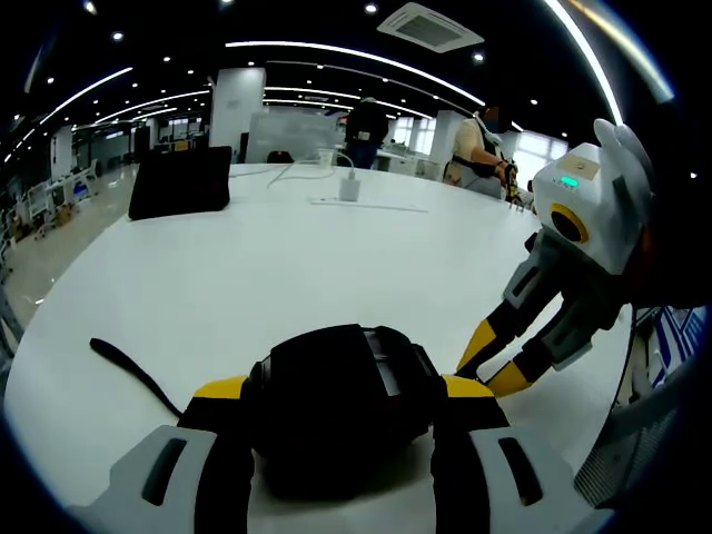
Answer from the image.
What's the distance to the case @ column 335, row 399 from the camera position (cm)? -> 6.7 centimeters
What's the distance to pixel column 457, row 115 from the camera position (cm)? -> 471.7 centimeters
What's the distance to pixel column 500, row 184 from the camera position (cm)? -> 128.5 centimeters
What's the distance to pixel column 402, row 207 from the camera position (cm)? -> 55.4 centimeters
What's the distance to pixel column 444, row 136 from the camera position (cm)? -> 504.6 centimeters
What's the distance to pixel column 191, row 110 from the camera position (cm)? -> 352.6 centimeters
